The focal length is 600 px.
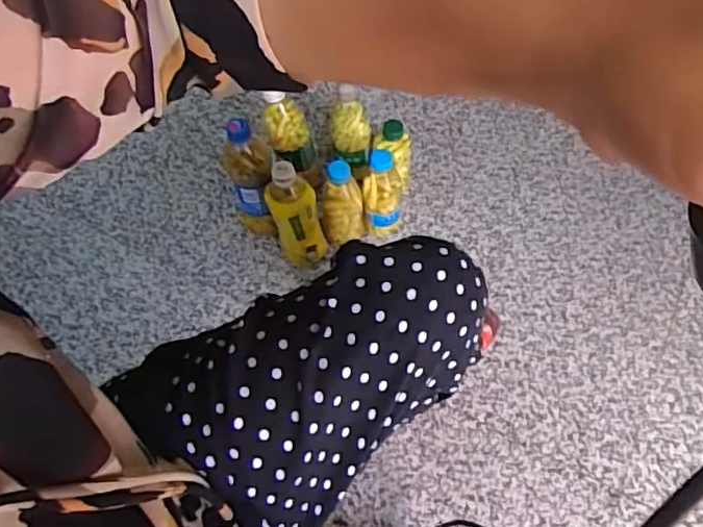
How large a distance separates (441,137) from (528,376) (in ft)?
1.504

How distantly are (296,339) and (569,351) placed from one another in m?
0.580

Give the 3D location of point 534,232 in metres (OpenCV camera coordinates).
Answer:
(0.305, -0.051, 0.980)

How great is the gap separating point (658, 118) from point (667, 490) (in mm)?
827

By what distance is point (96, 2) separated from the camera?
217 millimetres

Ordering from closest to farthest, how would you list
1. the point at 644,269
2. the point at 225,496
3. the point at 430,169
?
the point at 225,496 < the point at 644,269 < the point at 430,169

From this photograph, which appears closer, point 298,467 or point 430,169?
point 298,467

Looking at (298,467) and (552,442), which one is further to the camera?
(552,442)

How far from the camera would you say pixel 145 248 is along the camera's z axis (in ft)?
3.300

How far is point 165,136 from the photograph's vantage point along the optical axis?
3.613ft

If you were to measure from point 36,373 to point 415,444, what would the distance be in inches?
27.04

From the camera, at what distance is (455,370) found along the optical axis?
0.476 m

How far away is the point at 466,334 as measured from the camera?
1.498ft

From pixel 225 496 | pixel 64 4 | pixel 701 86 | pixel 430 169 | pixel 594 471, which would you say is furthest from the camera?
pixel 430 169

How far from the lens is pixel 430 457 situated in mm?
823

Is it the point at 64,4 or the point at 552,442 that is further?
the point at 552,442

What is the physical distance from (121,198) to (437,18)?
38.60 inches

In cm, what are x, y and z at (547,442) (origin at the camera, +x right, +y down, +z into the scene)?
(27.5, 25.0, 82.4)

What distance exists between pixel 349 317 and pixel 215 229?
0.622 m

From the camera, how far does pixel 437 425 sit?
843 mm

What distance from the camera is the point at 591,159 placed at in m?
1.038

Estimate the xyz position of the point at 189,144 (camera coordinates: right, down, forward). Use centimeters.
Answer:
(-29.2, -21.5, 109.4)

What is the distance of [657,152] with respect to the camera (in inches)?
5.13
